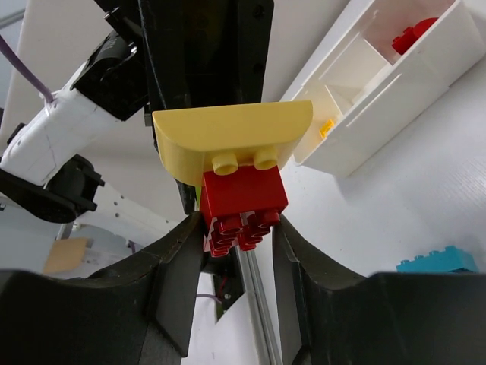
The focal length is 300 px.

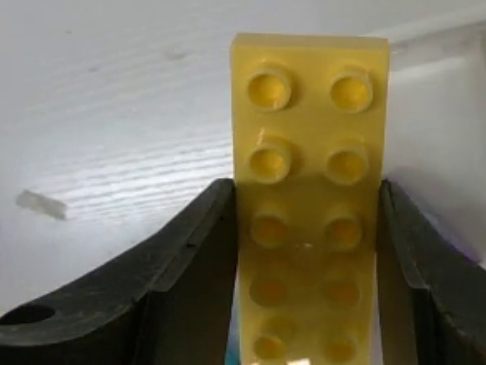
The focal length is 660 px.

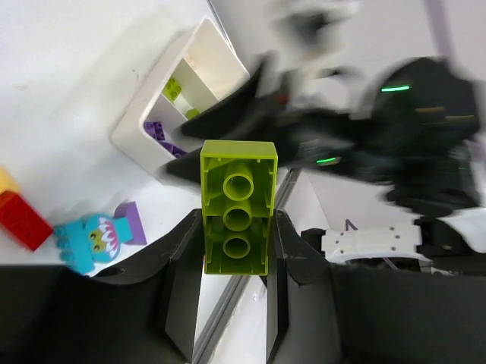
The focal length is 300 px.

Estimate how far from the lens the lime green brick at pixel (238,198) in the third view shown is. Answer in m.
Approximately 0.13m
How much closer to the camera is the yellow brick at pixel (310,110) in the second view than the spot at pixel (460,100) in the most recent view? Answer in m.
0.06m
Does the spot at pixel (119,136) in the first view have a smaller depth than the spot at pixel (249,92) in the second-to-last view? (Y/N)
N
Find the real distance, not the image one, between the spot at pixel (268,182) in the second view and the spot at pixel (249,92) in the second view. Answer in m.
Approximately 0.02m
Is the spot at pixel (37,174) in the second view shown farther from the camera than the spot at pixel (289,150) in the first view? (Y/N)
Y
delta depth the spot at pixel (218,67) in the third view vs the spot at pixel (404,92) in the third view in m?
Approximately 0.37m
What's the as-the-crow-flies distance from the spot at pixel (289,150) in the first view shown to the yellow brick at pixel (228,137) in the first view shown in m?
Approximately 0.03m
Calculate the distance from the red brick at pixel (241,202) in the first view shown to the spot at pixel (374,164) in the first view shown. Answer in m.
Approximately 0.37m
